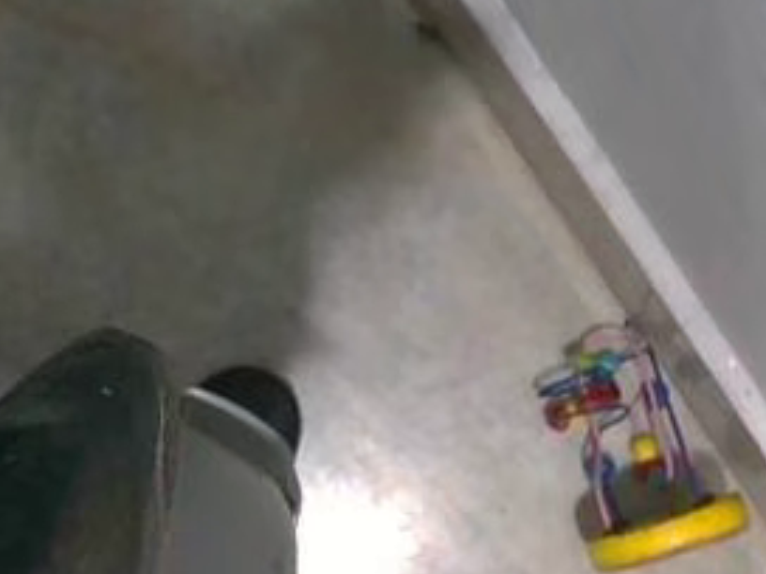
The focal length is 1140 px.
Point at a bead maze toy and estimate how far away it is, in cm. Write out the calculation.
Location: (646, 510)
Endpoints: (587, 334), (678, 552)
Apparent size = √((678 − 587)² + (552 − 334)²) = 236 px
Actual size ≈ 13.1 cm
Distance from the camera = focal length × actual size ÷ apparent size = 1140 × 13.1 ÷ 236 = 63.3 cm
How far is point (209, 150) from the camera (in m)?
0.636
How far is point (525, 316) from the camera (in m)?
0.636
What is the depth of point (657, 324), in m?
0.581
